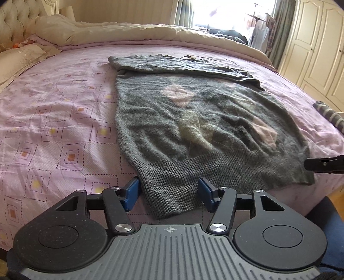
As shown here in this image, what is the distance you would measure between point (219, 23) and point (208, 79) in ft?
8.58

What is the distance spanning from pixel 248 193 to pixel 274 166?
7.4cm

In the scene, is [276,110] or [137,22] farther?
[137,22]

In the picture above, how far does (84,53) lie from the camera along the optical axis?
531mm

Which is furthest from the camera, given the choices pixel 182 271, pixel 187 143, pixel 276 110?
pixel 276 110

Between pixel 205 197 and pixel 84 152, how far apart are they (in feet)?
0.47

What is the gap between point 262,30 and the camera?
1702mm

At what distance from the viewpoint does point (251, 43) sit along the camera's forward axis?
189.6cm

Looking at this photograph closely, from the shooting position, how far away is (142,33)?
70.8cm

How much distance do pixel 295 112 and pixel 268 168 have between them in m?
0.29

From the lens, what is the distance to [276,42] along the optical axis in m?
1.98

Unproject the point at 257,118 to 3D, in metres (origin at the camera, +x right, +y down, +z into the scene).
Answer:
(0.169, -0.048, 0.273)

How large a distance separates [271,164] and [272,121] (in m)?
0.13

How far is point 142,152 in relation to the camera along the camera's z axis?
0.587ft

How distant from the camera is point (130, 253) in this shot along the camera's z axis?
0.151 feet

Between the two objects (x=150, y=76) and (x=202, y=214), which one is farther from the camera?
(x=150, y=76)

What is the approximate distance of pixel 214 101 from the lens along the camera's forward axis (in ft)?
0.94

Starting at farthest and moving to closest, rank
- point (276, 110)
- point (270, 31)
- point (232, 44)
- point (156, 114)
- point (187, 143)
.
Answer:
point (270, 31), point (232, 44), point (276, 110), point (156, 114), point (187, 143)

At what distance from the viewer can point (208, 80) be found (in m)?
0.36

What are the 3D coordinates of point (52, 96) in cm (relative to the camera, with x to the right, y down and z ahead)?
(-23.5, -9.5, 24.4)

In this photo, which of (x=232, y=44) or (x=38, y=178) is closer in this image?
(x=38, y=178)

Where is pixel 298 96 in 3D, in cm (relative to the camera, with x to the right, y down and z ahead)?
(54.6, -20.0, 49.6)

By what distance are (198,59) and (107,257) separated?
0.66 meters
